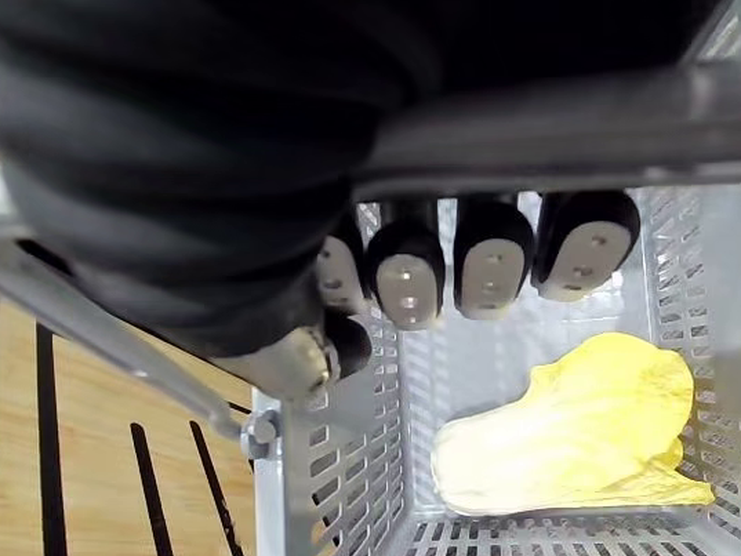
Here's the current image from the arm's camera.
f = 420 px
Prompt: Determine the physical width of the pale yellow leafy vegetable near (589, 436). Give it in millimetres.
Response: 101

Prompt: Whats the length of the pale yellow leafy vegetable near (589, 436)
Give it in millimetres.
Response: 162

